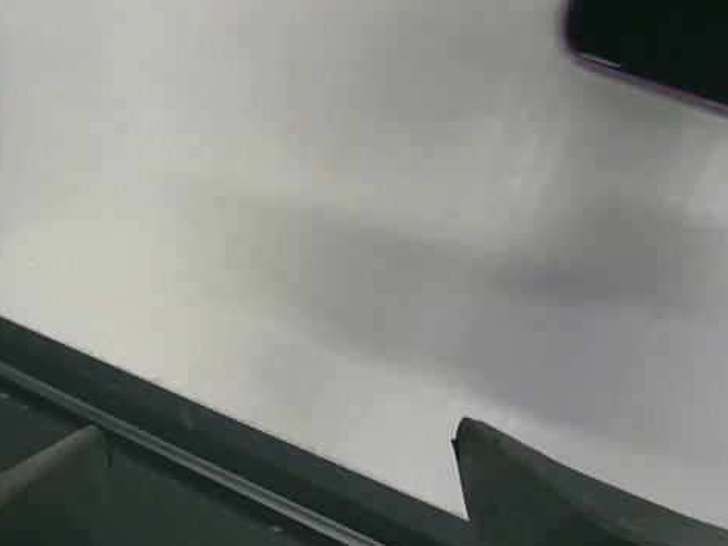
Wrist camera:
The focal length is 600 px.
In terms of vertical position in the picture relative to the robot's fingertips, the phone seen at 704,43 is further up.
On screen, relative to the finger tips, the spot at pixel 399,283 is higher.
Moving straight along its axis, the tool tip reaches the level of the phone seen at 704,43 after 5.8 cm.
